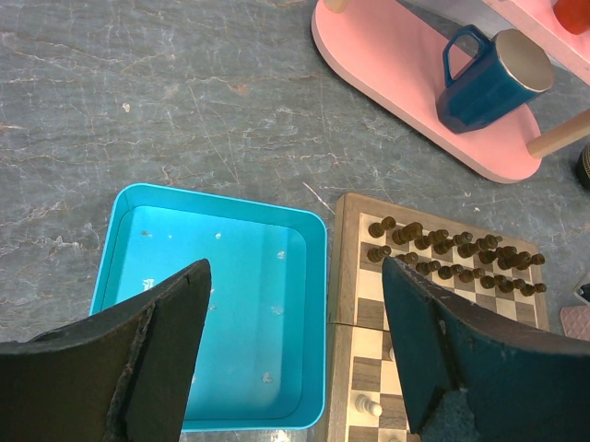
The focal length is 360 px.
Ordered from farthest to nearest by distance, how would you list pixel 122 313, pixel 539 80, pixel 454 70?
1. pixel 454 70
2. pixel 539 80
3. pixel 122 313

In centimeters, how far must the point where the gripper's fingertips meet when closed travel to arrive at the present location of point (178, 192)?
19.5

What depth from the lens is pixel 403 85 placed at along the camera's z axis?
477 millimetres

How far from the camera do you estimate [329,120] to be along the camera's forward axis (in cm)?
45.2

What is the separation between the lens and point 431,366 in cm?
9.4

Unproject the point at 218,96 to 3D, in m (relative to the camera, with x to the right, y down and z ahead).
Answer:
(-0.094, -0.142, 0.408)

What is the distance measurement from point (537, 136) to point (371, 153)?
0.953 feet

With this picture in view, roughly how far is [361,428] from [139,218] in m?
0.280

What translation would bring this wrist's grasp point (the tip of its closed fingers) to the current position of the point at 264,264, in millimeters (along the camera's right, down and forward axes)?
(-34, 24, 214)

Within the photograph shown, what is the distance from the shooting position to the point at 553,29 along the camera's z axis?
0.328 m

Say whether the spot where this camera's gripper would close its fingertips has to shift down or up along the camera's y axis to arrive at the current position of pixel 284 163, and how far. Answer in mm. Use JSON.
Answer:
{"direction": "up", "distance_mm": 86}

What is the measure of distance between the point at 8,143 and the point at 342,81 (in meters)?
0.374

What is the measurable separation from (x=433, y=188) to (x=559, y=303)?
241 millimetres

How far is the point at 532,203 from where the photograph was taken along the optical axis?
0.541 meters

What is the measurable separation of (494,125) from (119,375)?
0.573 m

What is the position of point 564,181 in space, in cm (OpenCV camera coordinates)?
(43.3, -6.6, 58.7)

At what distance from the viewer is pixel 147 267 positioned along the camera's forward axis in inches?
12.82

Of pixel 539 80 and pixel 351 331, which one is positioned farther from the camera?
pixel 539 80

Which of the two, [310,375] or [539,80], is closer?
[310,375]

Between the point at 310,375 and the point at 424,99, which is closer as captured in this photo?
the point at 310,375

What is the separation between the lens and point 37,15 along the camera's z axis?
1.196 ft

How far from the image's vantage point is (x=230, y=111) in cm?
40.7

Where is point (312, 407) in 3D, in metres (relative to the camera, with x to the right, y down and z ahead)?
(0.010, 0.156, 0.301)

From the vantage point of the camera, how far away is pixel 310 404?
310 mm

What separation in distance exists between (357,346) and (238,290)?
0.414 ft

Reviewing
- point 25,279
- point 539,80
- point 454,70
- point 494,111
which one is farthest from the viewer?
point 454,70

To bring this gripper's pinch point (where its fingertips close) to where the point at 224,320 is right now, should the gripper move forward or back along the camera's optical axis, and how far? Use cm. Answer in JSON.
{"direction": "forward", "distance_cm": 18.5}
